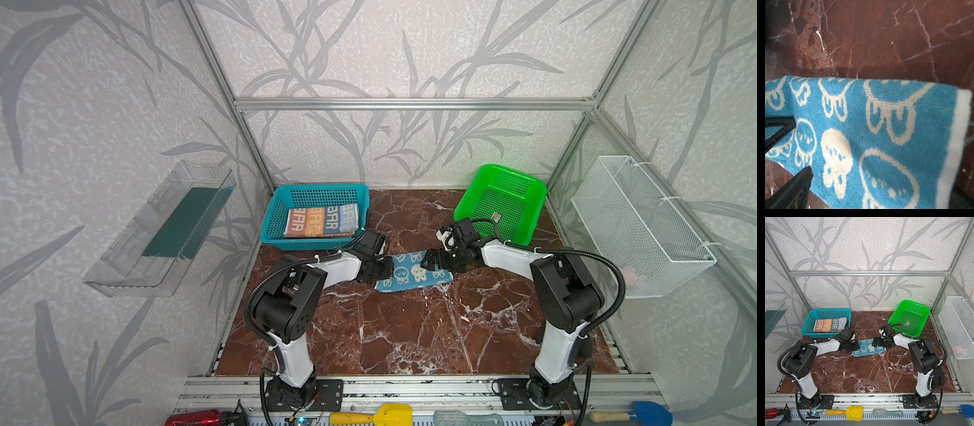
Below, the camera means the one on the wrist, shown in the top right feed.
1. Horizontal alignment with the cloth at [886, 117] requires moving which way, left or right?
Right for the cloth at [886, 117].
2. Up-down offset from the TCP line to the cloth at [886, 117], per the wrist camera, in centimeters?
Approximately 4.1 cm up.
3. Give the along-axis distance from the fingertip plane to the cloth at [886, 117]. Use centimeters.
Approx. 1.1 cm.
